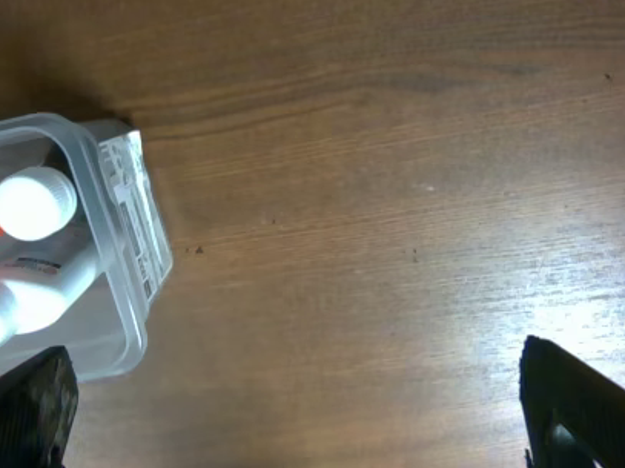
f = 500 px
Question: From the tips of the fingers, how far is it to the white bottle at <17, 293>? Reply in plain English.
Answer: Distance is 19 centimeters.

